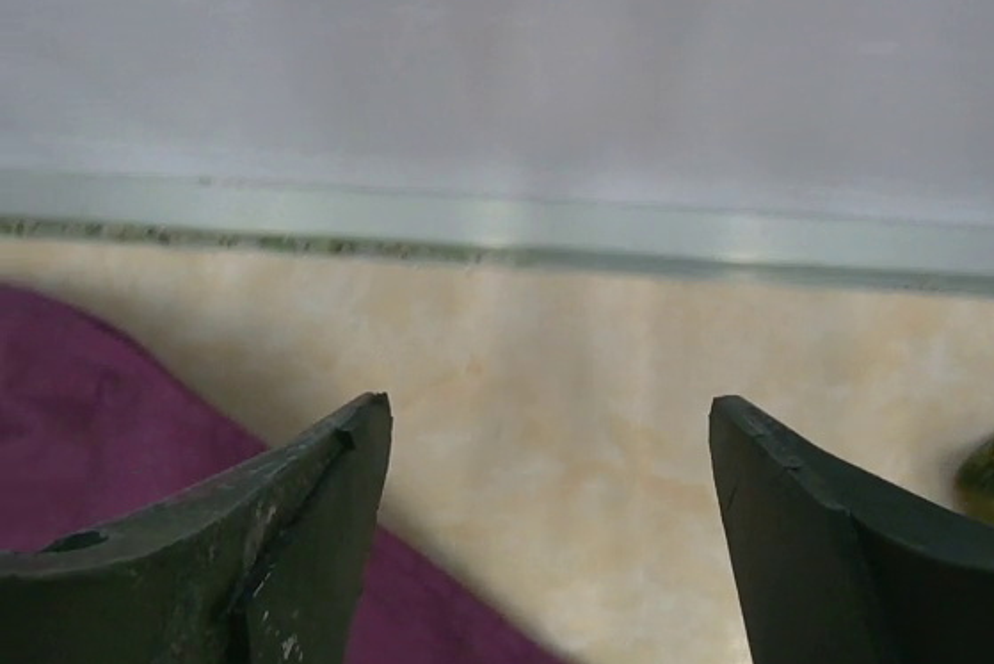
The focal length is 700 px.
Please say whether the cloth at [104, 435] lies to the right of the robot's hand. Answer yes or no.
No

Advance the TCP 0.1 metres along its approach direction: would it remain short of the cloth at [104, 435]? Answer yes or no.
No

